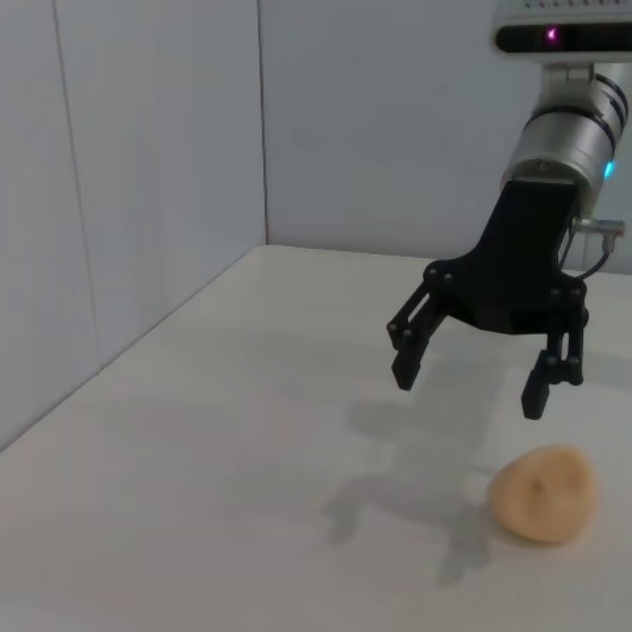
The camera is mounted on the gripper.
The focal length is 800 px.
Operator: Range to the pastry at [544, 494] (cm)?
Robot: 47.8
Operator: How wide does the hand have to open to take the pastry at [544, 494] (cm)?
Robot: 6.4
